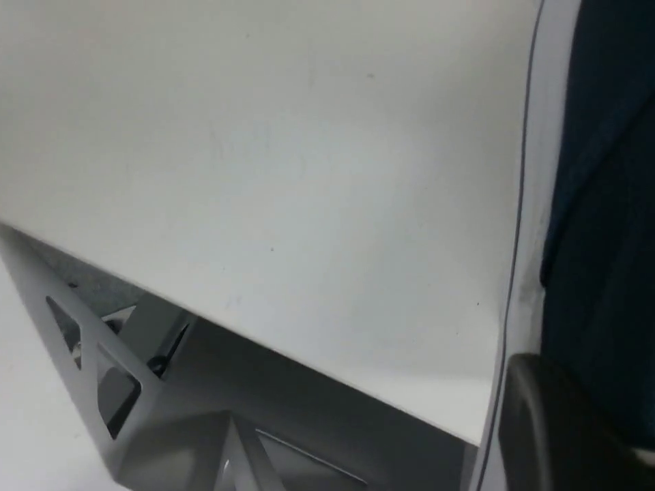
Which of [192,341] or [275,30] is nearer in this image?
[275,30]

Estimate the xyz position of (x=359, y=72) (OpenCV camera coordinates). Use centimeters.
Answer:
(1.6, -8.7, 31.2)

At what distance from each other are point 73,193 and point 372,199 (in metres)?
0.165

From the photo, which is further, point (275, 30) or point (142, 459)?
point (142, 459)

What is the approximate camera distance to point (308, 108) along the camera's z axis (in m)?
0.318

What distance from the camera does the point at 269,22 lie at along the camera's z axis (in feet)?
1.026

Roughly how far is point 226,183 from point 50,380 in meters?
0.168

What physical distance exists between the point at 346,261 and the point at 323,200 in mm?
35

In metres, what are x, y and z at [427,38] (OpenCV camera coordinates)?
(0.049, -0.101, 0.306)

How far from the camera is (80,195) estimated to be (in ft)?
1.107

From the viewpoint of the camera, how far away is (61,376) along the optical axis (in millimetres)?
372

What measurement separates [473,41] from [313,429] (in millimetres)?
247

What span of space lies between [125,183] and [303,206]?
99 millimetres

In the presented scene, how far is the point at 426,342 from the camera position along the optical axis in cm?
33.0

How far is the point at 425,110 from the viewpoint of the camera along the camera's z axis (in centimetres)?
31.2

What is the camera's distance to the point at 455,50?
0.306 meters

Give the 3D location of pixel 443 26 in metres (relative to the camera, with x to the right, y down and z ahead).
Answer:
(0.056, -0.106, 0.305)

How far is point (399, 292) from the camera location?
328 mm

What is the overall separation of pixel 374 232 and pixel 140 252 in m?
0.129

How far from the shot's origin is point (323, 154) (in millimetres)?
321
